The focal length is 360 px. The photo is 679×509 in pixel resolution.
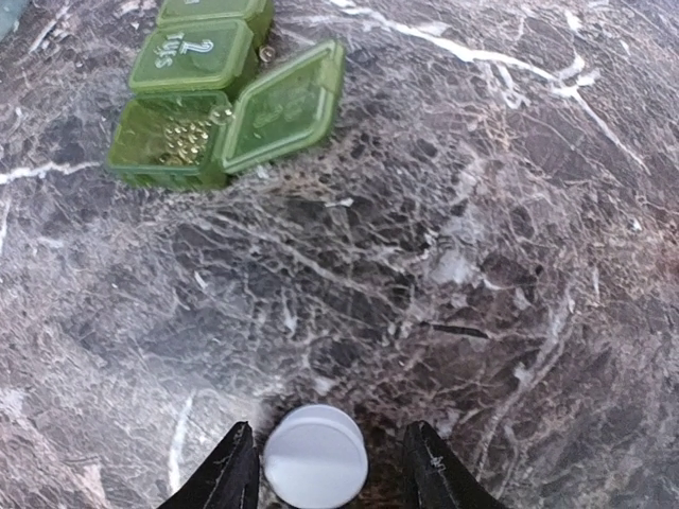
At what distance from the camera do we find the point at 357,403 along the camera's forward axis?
0.326 ft

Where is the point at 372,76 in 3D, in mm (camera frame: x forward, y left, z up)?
(119, -15, 64)

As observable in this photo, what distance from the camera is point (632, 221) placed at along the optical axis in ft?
0.332

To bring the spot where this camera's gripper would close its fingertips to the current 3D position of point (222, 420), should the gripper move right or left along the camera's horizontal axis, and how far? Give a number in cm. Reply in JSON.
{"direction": "left", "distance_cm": 3.4}

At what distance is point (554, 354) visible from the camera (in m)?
0.096

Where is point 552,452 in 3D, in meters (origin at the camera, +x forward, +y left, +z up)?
(0.090, -0.072, -0.063)

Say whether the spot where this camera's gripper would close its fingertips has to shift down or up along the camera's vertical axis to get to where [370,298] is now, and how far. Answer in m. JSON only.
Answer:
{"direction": "up", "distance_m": 0.039}

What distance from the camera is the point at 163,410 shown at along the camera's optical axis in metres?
0.103

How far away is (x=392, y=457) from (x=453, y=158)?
0.095 metres

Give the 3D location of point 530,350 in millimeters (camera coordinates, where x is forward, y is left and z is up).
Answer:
(97, -62, -29)

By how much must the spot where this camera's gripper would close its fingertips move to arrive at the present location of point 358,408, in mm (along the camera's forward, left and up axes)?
(5, -8, 7)

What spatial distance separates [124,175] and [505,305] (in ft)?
0.406

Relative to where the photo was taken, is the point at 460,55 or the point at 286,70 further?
the point at 460,55

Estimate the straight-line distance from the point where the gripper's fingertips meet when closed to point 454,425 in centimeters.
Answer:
3.7

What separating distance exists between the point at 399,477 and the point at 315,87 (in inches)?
4.23

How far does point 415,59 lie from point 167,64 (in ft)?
0.287

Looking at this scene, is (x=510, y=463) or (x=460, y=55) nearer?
(x=510, y=463)

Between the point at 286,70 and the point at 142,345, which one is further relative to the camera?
the point at 142,345

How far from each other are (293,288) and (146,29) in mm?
144

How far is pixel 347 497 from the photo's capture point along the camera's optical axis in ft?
0.267

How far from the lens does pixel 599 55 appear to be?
0.115m

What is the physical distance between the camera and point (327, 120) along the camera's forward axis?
68 millimetres

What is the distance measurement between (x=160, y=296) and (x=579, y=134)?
6.30 inches

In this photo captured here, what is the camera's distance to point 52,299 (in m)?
0.114

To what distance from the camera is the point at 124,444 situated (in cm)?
10.1
